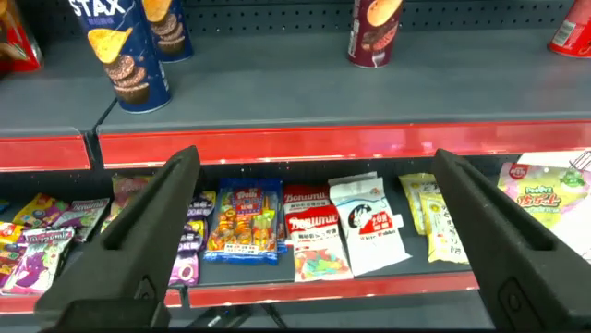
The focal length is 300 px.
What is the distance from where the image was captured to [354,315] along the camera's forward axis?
99.3cm

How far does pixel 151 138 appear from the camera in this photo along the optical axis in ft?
1.160

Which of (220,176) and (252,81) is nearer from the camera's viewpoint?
(252,81)

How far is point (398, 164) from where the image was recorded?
2.778 ft

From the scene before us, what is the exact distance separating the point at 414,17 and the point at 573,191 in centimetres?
49.1

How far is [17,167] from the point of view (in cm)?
36.3

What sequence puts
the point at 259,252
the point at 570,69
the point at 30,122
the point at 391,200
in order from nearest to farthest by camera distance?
the point at 30,122 < the point at 570,69 < the point at 259,252 < the point at 391,200

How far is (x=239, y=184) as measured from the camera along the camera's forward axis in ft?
2.626

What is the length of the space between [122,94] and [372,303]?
968mm

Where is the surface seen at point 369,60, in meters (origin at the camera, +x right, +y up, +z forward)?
(0.114, 0.169, 0.462)

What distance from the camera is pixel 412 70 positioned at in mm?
462

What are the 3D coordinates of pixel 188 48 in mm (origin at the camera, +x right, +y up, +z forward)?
(-176, 202, 497)

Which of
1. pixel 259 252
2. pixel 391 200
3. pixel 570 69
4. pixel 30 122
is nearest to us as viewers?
pixel 30 122

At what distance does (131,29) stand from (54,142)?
6.40 inches

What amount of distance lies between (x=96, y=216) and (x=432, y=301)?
41.67 inches

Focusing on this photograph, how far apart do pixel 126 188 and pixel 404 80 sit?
2.458ft

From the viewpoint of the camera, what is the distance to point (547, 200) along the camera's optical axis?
64.8cm

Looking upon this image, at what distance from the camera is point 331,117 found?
0.365m

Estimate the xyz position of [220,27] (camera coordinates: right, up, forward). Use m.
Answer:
(-0.142, 0.270, 0.568)

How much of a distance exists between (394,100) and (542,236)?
1.109 ft

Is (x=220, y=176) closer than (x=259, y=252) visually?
No

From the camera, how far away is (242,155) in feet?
1.201
